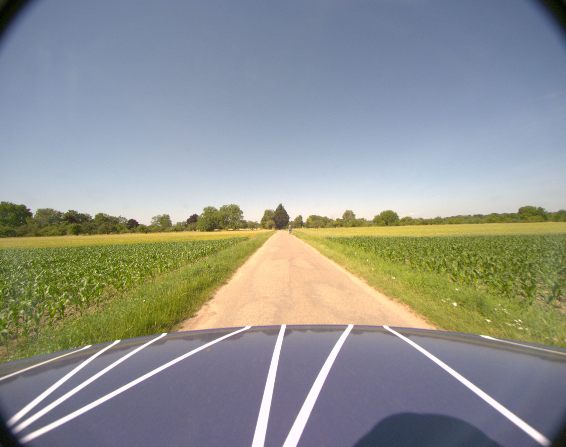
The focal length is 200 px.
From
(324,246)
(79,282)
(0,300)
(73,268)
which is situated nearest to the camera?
(0,300)

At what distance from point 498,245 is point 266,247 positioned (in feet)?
56.5

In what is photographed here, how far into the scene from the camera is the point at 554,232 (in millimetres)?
27587

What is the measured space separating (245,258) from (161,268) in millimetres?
3465

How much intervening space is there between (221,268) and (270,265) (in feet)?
7.31

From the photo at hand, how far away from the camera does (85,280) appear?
6455 millimetres

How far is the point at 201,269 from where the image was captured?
23.1 ft

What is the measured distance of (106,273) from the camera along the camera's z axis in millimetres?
7293

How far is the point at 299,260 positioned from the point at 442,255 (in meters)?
7.60

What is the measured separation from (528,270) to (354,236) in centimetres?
1882

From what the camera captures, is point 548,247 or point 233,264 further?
point 548,247

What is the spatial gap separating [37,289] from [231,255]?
20.5 ft

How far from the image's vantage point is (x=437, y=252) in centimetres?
1108

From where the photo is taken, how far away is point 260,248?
48.3ft

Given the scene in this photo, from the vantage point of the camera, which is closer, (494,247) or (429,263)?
(429,263)

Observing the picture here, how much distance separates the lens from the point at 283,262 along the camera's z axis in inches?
341

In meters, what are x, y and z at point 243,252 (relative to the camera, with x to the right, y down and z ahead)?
(-2.22, 1.45, 10.75)

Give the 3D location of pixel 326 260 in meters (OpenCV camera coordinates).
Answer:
(1.98, 1.62, 9.25)

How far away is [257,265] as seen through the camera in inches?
329

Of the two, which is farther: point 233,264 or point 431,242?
point 431,242

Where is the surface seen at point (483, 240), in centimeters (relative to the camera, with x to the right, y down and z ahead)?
(1935, 146, 1927)

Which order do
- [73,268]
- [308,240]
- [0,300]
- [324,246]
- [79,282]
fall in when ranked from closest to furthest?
[0,300] < [79,282] < [73,268] < [324,246] < [308,240]

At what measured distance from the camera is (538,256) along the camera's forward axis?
11.3 metres
